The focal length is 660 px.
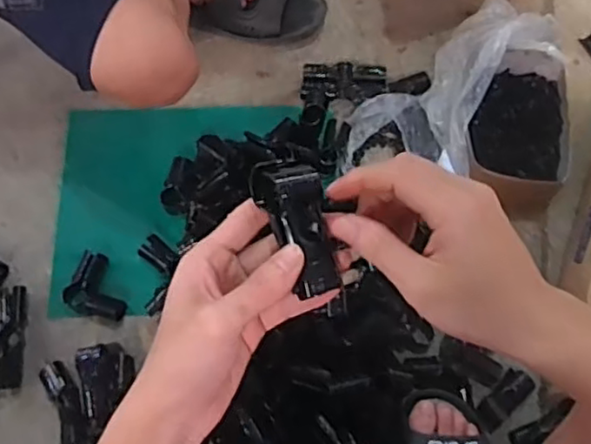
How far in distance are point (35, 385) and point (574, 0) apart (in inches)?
40.05

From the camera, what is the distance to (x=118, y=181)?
3.131 ft

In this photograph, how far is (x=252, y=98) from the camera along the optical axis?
1.00 metres

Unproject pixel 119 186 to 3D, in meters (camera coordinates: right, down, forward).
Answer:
(-0.255, -0.052, 0.951)

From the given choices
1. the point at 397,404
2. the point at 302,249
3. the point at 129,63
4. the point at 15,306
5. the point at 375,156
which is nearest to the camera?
the point at 302,249

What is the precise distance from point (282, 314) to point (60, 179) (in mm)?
641

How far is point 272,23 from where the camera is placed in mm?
1002

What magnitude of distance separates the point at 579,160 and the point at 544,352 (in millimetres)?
720

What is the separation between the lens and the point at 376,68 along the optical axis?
3.273ft

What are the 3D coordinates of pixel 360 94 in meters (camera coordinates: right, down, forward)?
(0.099, -0.195, 0.990)

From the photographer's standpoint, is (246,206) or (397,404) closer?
(246,206)

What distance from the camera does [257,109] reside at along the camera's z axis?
3.306 ft

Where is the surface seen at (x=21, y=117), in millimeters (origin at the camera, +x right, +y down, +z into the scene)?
(-415, -158, 988)

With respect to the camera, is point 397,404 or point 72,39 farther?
point 397,404

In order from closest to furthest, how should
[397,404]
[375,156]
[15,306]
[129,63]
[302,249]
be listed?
[302,249] < [129,63] < [397,404] < [15,306] < [375,156]

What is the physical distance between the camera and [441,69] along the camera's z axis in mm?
931

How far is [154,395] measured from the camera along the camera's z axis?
368mm

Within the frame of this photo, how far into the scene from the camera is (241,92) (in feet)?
3.30

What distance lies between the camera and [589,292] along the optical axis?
0.79 metres

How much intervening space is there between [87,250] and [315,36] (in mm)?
489

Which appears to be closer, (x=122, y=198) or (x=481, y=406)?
(x=481, y=406)

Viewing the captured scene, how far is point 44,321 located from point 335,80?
0.54 m
